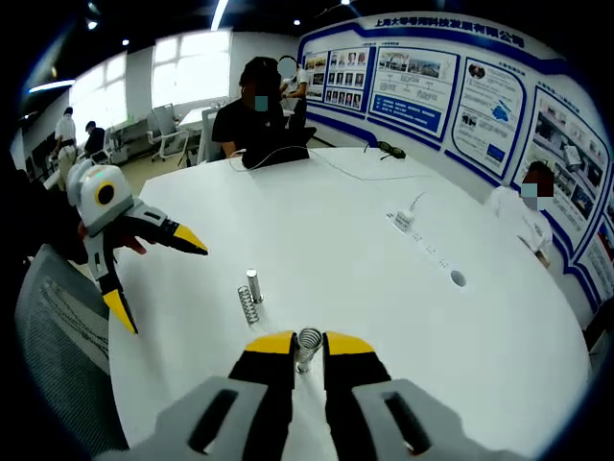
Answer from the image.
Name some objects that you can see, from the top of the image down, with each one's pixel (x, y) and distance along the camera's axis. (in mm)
1. gray mesh chair: [162, 129]; 1369 mm
2. black laptop: [288, 145]; 604 mm
3. gray mesh chair: [209, 151]; 1029 mm
4. sunglasses: [397, 153]; 816 mm
5. white plug adapter: [403, 219]; 389 mm
6. white power strip: [450, 272]; 322 mm
7. silver metal cylinder: [251, 274]; 215 mm

